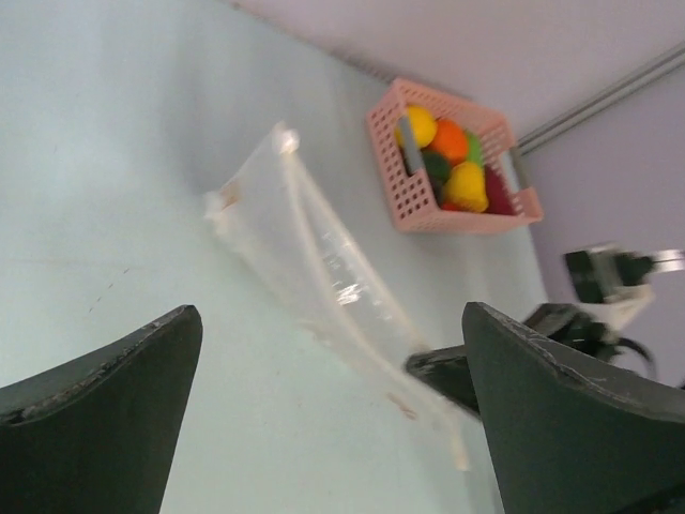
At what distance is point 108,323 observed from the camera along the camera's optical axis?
1.247 ft

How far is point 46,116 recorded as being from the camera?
1.329ft

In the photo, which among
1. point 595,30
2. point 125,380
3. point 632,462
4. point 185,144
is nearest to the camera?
point 632,462

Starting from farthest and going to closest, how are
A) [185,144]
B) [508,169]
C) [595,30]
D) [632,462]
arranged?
1. [508,169]
2. [595,30]
3. [185,144]
4. [632,462]

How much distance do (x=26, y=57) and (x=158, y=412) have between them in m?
0.444

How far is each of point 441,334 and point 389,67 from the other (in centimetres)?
44.6

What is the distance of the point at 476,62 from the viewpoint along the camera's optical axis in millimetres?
778

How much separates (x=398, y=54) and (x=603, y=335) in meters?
0.587

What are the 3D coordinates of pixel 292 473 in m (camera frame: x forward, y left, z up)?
(0.436, 0.048, -0.207)

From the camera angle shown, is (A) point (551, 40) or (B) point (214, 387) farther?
(A) point (551, 40)

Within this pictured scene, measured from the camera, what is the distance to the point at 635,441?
0.214 ft

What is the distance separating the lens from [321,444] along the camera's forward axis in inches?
18.29

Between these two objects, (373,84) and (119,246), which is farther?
(373,84)

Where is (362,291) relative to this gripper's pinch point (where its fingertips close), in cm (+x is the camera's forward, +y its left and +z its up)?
(17.4, -1.8, -0.5)

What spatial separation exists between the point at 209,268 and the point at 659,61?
857 millimetres

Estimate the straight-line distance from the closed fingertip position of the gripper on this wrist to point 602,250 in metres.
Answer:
0.251

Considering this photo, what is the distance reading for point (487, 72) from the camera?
0.803m

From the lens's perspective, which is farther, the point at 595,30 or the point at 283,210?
the point at 595,30

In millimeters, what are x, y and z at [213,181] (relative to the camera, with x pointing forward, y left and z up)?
(492, 139, 81)

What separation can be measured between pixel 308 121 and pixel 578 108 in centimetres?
60.8

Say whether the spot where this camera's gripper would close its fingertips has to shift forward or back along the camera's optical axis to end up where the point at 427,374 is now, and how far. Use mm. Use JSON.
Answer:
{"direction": "forward", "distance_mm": 158}

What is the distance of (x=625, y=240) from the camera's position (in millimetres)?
838

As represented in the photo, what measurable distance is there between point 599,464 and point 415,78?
2.639 feet

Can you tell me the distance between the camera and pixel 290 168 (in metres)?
0.318

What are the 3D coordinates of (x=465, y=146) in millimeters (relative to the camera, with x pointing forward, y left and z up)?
(753, -199, 180)

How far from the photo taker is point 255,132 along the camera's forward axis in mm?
552

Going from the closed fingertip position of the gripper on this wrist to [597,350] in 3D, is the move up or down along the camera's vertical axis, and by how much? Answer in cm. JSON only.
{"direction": "down", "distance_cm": 4.1}
